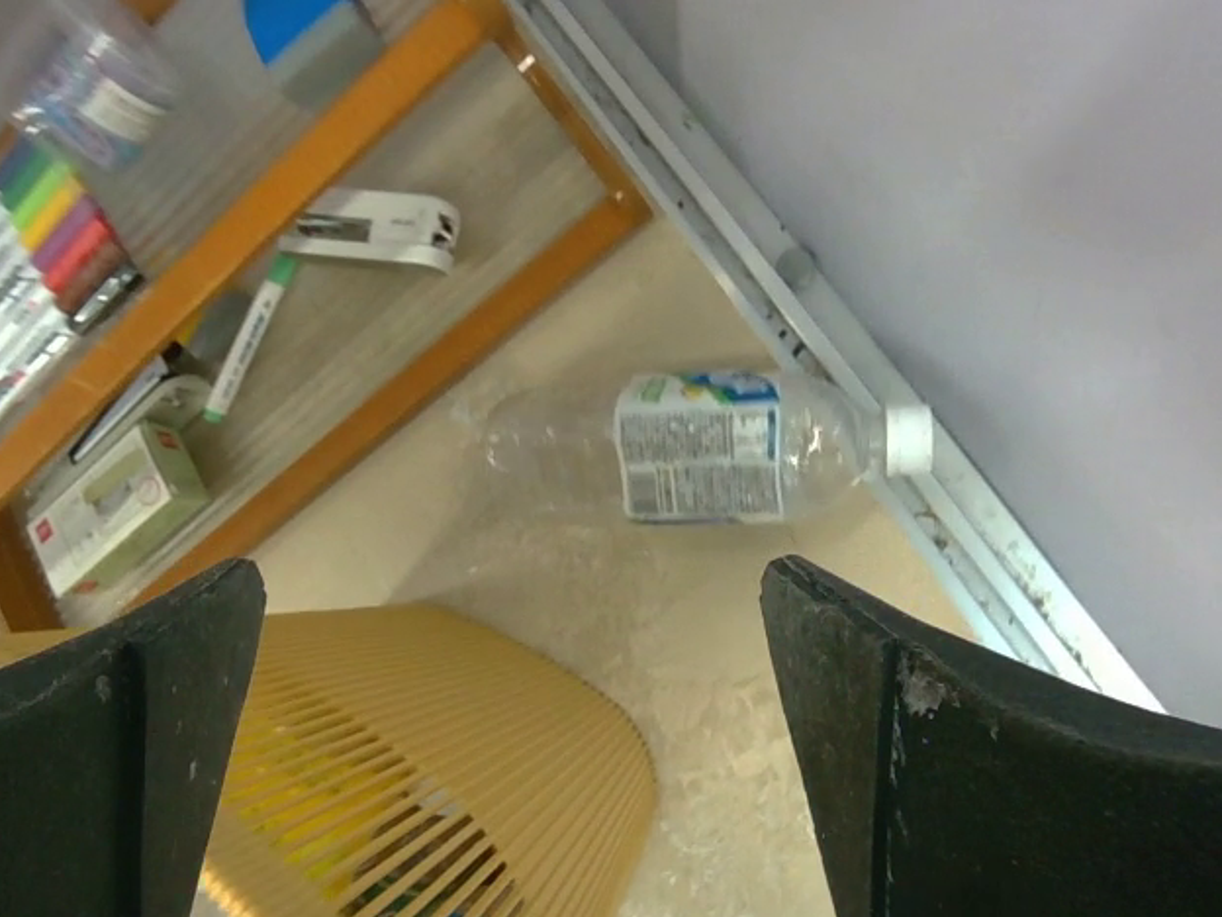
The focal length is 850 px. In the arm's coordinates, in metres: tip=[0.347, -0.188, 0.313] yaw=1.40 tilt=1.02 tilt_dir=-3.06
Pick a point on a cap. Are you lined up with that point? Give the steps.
Cap: at (909, 426)
Spot straight below the gripper: (745, 553)
Gap right in the picture ≈ 0.078 m
Gap up in the picture ≈ 0.061 m
Picture right, in the arm's axes = (cos(yaw), sin(yaw)) = (cos(1.40), sin(1.40)) = (0.170, 0.985)
Picture up, in the arm's axes = (-sin(yaw), cos(yaw)) = (-0.985, 0.170)
Move = gap right × picture right + gap up × picture up = 0.078 × (0.170, 0.985) + 0.061 × (-0.985, 0.170) = (-0.047, 0.087) m
Target = tip + move = (0.347, -0.188) + (-0.047, 0.087) = (0.300, -0.101) m
Distance to move = √((-0.047)² + 0.087²) = 0.099 m
Lined up (within 0.02 m)? 0.099 ≥ 0.02, so no
